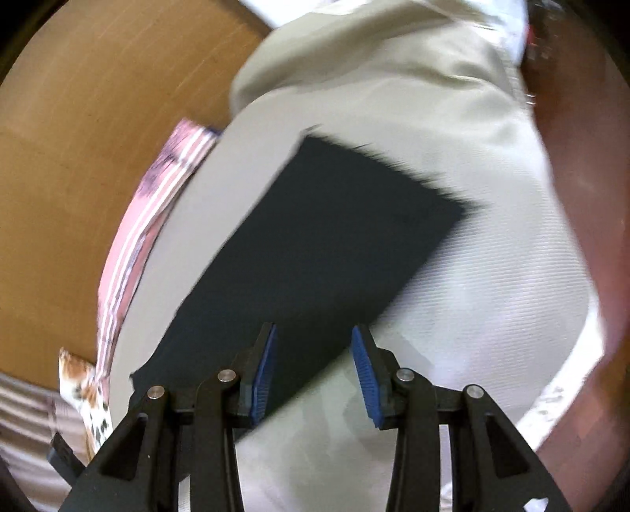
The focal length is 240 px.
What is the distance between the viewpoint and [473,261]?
11.7 cm

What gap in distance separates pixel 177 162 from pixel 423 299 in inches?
20.75

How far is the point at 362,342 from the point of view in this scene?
100 millimetres

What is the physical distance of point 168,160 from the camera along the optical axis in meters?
0.432

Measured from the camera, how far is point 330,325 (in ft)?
0.529

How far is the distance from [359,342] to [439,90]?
346 mm

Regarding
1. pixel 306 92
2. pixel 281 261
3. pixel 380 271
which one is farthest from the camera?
pixel 306 92

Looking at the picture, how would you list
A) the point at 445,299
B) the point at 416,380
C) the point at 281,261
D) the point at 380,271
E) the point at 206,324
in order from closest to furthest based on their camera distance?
1. the point at 416,380
2. the point at 445,299
3. the point at 380,271
4. the point at 281,261
5. the point at 206,324

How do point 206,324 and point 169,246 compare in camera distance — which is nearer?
point 206,324

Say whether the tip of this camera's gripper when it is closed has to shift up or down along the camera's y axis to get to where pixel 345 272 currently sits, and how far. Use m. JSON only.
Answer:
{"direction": "up", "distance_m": 0.033}

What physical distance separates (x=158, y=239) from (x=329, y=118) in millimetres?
469

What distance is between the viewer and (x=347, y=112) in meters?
0.227

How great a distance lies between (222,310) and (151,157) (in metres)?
0.558

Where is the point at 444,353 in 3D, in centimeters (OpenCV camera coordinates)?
(7.0, 4.6, 11.1)

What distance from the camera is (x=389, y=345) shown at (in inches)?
5.19

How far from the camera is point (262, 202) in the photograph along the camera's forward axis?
0.253 metres

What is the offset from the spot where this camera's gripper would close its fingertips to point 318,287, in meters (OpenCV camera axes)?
(0.003, -0.022, 0.047)

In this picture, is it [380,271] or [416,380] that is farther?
[380,271]

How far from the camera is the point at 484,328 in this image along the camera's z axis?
0.332 ft

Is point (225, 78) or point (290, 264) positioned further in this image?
point (225, 78)

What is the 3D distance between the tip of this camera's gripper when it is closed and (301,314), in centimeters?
5.0

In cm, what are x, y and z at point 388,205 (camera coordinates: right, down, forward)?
(5.4, -4.4, 16.4)

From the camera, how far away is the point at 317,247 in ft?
0.623

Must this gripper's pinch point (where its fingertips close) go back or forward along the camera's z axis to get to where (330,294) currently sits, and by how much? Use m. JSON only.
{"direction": "forward", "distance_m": 0.040}

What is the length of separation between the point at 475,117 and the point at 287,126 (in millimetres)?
248

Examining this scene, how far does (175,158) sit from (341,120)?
395 millimetres

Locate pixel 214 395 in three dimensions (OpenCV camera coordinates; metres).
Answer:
(-0.032, 0.042, 0.067)
